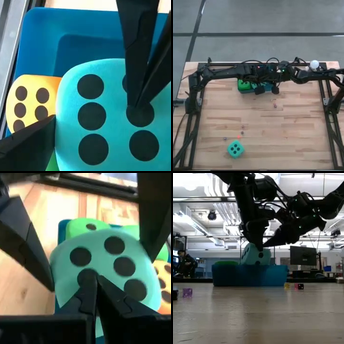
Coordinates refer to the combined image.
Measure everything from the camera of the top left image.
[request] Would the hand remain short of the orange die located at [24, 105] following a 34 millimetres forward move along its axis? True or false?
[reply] true
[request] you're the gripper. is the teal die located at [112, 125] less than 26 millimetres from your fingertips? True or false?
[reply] true
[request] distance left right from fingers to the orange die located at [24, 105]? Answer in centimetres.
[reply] left by 9.9
